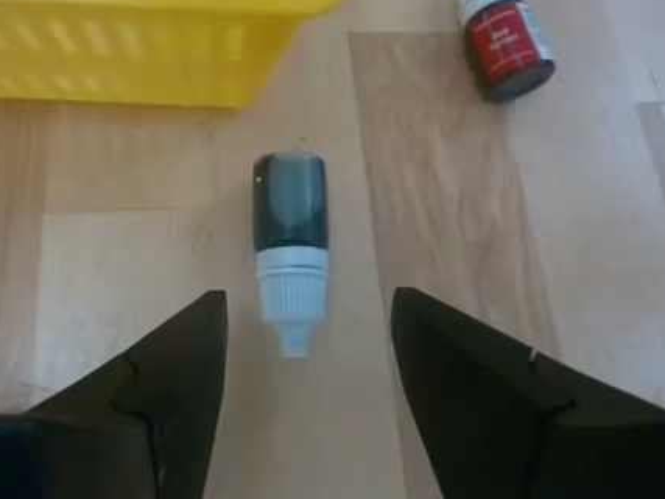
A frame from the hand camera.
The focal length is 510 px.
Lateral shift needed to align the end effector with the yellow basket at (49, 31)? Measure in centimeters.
Roughly 5.5 cm to the left for the yellow basket at (49, 31).
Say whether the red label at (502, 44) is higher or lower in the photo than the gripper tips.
In the photo, the red label at (502, 44) appears higher than the gripper tips.
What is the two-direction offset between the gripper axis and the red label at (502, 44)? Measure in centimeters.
Aligning the claw with the red label at (502, 44) in the gripper frame takes 5.5 cm to the right and 5.4 cm up.
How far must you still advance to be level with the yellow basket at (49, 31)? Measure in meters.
0.011 m from the fingertips.
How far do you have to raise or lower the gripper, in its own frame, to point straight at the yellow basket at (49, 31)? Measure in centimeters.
The TCP, moving up or down in the tool frame to center on the yellow basket at (49, 31), needs to go 5.7 cm up.
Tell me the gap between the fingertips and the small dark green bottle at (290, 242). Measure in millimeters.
Distance is 18 mm.
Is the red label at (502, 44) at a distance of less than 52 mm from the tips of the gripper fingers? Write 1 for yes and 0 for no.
0
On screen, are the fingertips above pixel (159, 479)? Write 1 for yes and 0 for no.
1.
